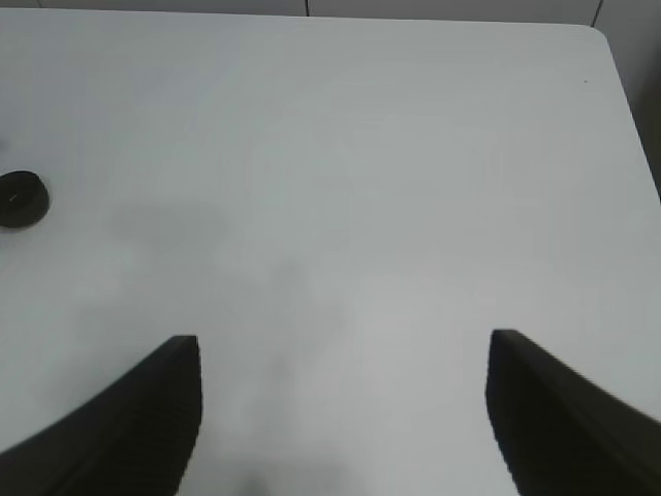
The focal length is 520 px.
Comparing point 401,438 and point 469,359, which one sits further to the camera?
point 469,359

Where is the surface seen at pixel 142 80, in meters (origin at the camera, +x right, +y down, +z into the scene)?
(-0.191, -0.152, 0.527)

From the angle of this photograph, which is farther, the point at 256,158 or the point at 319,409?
the point at 256,158

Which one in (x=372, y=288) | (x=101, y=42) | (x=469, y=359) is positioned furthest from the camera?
(x=101, y=42)

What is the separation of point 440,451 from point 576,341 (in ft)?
0.433

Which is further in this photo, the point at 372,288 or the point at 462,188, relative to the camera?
the point at 462,188

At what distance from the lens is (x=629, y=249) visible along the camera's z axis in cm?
42.6

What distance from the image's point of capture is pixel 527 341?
11.0cm

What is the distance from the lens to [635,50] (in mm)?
634

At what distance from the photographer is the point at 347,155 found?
0.477 metres

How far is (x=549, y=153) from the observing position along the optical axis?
0.486 m

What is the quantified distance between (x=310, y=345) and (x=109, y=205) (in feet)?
0.689

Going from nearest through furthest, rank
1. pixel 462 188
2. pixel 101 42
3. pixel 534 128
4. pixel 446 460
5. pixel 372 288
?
pixel 446 460, pixel 372 288, pixel 462 188, pixel 534 128, pixel 101 42

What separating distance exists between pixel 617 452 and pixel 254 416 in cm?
29.9

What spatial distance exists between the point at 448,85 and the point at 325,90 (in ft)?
0.419

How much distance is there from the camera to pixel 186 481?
1.044 ft

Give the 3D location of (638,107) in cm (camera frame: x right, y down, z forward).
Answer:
(41.3, -16.4, 70.0)

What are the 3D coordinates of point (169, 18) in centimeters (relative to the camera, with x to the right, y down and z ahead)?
(-18.2, -24.0, 58.9)

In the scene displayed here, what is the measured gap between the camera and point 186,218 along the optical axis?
16.95 inches

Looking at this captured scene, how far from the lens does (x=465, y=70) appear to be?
0.551 m

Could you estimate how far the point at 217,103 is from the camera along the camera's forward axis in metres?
0.511

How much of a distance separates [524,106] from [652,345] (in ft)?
0.835

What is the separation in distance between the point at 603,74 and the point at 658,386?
34.0cm
